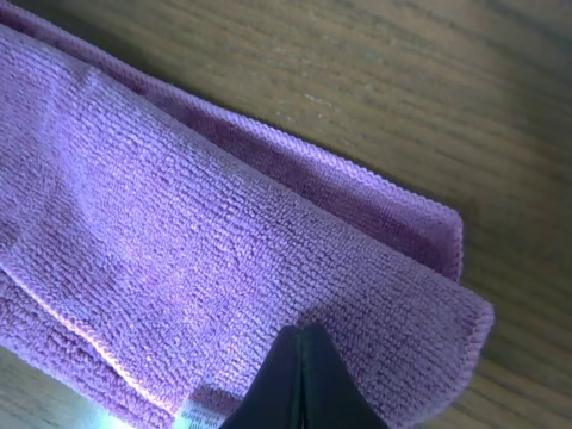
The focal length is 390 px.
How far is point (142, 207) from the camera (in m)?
0.123
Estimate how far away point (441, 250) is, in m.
0.133
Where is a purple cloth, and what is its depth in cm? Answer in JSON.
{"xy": [145, 231], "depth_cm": 12.3}
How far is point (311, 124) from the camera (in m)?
0.150
